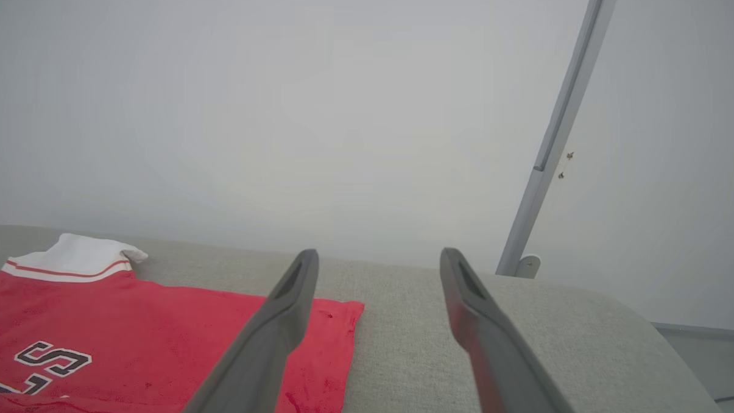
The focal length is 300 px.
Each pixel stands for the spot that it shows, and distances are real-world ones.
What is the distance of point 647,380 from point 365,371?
291 mm

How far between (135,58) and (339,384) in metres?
0.532

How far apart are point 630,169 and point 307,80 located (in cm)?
61.7

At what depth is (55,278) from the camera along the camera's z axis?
33.3 cm

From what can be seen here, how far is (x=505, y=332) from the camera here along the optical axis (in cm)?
7.1

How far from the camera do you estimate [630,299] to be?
70.6 centimetres

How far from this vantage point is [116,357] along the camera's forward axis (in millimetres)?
264

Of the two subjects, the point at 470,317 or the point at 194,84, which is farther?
the point at 194,84

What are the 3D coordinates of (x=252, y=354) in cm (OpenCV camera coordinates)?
(-2.6, 3.4, 6.9)

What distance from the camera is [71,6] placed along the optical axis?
407mm

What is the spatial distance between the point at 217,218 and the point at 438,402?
1.636 ft

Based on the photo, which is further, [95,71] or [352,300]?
[95,71]

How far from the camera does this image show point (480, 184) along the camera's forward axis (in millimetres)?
521

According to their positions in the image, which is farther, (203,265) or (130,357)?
(203,265)

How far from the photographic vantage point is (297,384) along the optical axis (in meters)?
0.247

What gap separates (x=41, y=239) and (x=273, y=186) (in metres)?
0.353

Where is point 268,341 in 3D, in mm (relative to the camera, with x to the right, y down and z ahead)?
(-24, 32, 72)

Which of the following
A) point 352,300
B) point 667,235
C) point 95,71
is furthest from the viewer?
point 667,235

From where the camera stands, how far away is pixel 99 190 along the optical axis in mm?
558

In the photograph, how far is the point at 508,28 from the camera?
1.321ft

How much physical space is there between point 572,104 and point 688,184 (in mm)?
322

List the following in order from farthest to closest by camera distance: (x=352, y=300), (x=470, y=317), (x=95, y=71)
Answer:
(x=95, y=71) → (x=352, y=300) → (x=470, y=317)

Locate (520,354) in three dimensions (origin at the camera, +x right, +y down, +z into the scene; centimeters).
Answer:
(3.4, 3.3, 6.5)
